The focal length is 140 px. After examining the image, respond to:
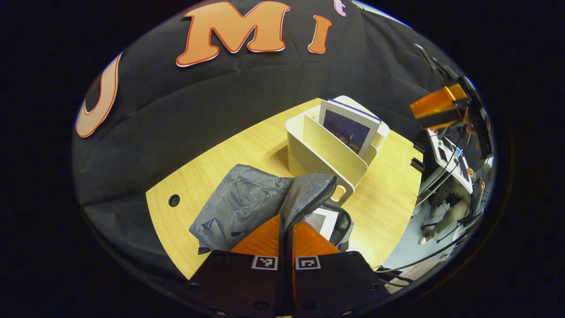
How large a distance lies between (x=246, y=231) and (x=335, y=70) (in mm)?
1098

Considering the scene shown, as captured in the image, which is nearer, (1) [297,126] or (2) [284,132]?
(1) [297,126]

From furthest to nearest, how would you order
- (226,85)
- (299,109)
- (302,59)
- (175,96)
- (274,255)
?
1. (299,109)
2. (302,59)
3. (226,85)
4. (175,96)
5. (274,255)

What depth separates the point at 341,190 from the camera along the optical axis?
41.5 centimetres

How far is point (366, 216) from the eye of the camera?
1.171ft

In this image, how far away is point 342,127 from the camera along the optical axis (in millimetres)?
356

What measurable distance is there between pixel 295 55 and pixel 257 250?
0.71 metres

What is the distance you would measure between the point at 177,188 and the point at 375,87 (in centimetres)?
142.3

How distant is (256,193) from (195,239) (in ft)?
0.88

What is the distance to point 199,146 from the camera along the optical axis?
51.1 cm

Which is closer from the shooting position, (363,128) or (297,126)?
(363,128)

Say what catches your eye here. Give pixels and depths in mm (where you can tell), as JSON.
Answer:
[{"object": "bookshelf", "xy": [324, 152], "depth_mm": 425}, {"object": "schoolbag", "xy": [247, 204], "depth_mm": 383}, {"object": "standing book", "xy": [348, 130], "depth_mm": 346}, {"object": "seated person", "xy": [457, 211]}]

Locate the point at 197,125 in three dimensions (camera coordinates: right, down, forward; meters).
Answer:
(-0.304, -0.151, 0.433)

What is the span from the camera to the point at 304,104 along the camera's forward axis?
2.642 feet

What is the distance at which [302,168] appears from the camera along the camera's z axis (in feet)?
1.35

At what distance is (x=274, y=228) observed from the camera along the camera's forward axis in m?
0.12

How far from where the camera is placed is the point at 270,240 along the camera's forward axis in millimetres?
97

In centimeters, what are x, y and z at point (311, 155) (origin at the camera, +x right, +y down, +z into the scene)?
(7.4, -2.0, 33.4)
